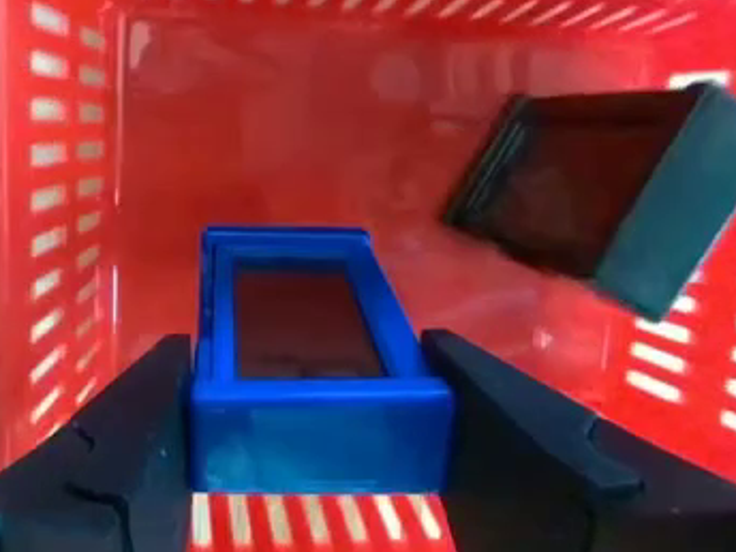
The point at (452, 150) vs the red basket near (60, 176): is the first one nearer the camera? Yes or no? No.
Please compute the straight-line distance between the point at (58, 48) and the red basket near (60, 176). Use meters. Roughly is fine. My estimate is 0.02 meters.
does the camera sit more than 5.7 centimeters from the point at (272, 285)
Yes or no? Yes.
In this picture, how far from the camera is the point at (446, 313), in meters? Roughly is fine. Looks like 0.17 meters.
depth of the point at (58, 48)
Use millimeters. Somewhere near 104 millimeters.
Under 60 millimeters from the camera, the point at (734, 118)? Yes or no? No.
